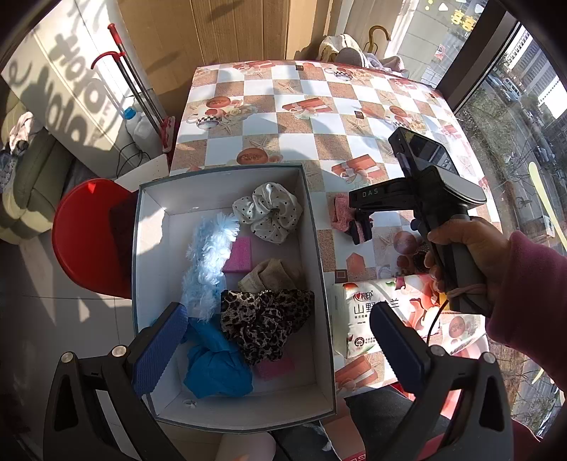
> Which is closer to the camera if you compare the checkered table seen at <312, 106> and the pink sponge seen at <239, 256>?
Options: the checkered table | the pink sponge
the pink sponge
> Depth difference? the beige cloth seen at <269, 278> vs. the leopard-print scrunchie seen at <266, 319>.
Options: 0.024 m | 0.077 m | 0.014 m | 0.043 m
0.043 m
> depth of the open white box seen at <152, 270>
Options: 0.158 m | 0.247 m
0.247 m
> Range to the blue cloth seen at <216, 369>?
Options: 0.340 m | 0.216 m
0.216 m
> hey which is further back, pixel <133, 114> or the polka-dot scrunchie seen at <271, 213>
Options: the polka-dot scrunchie seen at <271, 213> | pixel <133, 114>
pixel <133, 114>
> Let me know the depth of pixel <357, 106>.
Options: 2.848 m | 1.480 m | 0.770 m | 0.400 m
0.400 m
> Am I right that pixel <214, 311> is closer to the camera than pixel <281, 125>, or not?
Options: Yes | No
Yes
> Give me the range from the camera to pixel <353, 128>.
Options: 0.381 m | 1.358 m | 0.889 m | 0.582 m
0.381 m
